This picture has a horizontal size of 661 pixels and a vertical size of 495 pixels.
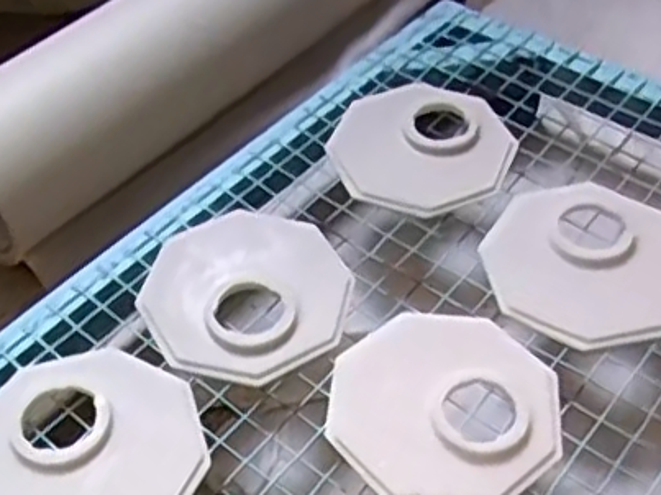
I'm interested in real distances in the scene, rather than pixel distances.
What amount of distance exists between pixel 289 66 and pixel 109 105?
0.164 meters

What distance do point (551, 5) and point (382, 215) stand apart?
0.369 m

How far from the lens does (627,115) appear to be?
0.562 m

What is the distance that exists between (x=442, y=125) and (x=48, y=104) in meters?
0.230

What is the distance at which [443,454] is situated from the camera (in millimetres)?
400

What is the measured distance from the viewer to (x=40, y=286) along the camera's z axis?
53.9cm

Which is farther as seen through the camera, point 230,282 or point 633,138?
point 633,138

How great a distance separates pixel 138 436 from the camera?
0.407 m

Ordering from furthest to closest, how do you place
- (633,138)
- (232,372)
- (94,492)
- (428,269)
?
(633,138) > (428,269) > (232,372) > (94,492)

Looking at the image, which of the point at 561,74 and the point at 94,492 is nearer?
the point at 94,492

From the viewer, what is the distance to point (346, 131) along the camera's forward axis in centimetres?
54.6

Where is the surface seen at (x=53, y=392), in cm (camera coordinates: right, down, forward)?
(-12.5, 6.5, 41.9)

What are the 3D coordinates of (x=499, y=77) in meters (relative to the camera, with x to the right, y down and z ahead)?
(0.105, -0.106, 0.580)

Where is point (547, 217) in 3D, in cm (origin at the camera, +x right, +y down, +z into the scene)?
(11.4, -1.6, 49.2)

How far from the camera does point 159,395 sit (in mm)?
423

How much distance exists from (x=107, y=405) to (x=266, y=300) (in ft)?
0.307

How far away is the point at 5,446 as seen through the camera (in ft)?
1.314

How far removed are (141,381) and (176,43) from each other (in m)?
0.266

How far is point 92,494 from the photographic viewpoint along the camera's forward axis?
389mm

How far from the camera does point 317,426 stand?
1.380ft

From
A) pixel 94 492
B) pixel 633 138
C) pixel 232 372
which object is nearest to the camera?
pixel 94 492

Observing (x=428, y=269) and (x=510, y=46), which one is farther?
(x=510, y=46)

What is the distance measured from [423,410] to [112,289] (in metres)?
0.169
